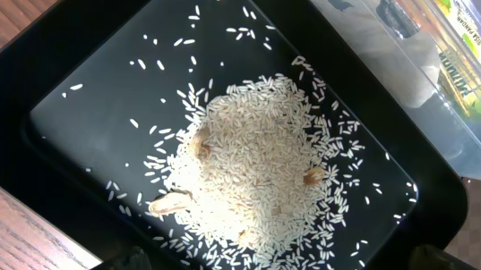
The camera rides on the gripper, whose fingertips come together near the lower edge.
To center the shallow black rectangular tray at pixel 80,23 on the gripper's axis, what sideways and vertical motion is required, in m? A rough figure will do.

left 0.11, up 0.07

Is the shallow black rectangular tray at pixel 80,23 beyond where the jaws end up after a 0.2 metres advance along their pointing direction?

nope

